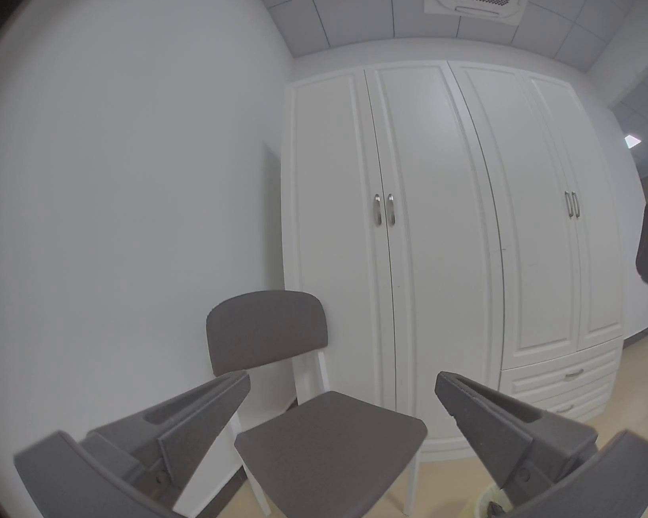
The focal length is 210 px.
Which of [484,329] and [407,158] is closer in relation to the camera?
[484,329]

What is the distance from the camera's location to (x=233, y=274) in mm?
802

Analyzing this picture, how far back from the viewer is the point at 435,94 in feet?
2.106

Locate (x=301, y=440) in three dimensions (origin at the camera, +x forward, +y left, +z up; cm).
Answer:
(39.2, 6.5, -43.7)

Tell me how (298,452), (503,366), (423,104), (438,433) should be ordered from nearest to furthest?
(298,452) < (503,366) < (438,433) < (423,104)

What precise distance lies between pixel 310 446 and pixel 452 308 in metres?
0.585

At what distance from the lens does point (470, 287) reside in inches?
22.81

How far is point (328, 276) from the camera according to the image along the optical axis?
2.381 ft

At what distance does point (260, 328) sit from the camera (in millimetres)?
528

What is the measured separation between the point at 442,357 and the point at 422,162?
692 millimetres

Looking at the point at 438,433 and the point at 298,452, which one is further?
the point at 438,433

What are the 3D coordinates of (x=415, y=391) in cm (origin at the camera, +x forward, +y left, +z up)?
(60.4, -32.3, -47.4)

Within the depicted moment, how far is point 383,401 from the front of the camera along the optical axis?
0.635 meters

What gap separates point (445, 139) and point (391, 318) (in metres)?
0.688

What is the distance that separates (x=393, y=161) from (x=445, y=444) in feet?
3.697

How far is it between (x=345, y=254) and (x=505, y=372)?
74.6cm

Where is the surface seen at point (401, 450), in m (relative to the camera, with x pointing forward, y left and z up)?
(0.316, -0.161, -0.414)

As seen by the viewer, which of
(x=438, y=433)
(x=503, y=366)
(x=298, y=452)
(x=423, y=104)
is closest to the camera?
(x=298, y=452)

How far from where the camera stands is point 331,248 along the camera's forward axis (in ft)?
2.390

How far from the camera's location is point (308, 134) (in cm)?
79.0

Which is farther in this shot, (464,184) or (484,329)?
(464,184)

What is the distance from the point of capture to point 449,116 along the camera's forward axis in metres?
0.623

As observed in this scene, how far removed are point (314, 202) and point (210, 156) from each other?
485 millimetres
